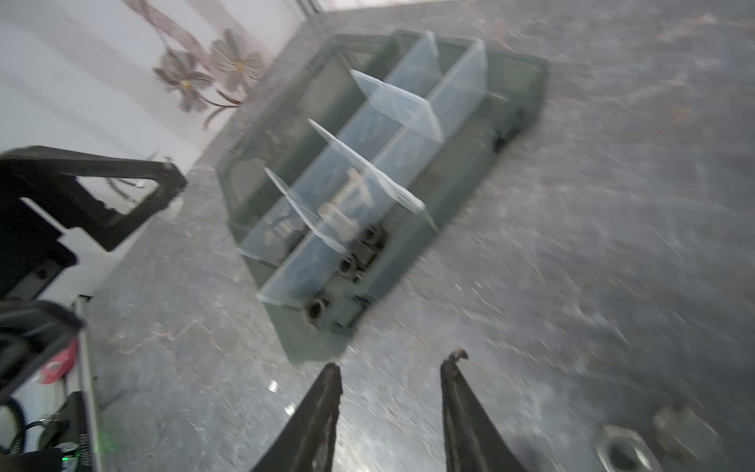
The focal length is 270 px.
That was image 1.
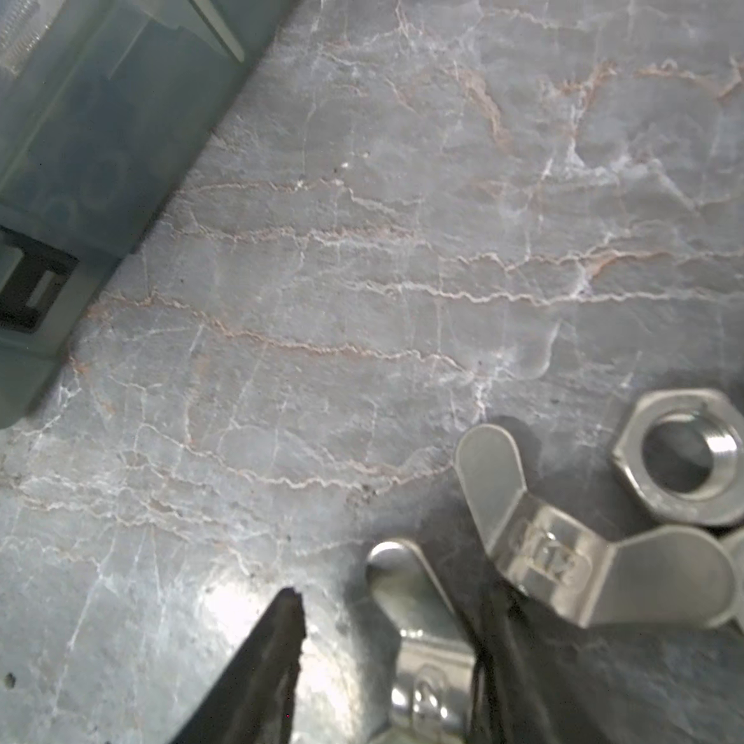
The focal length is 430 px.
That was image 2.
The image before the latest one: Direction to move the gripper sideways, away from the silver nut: left.
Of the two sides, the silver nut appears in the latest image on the right.
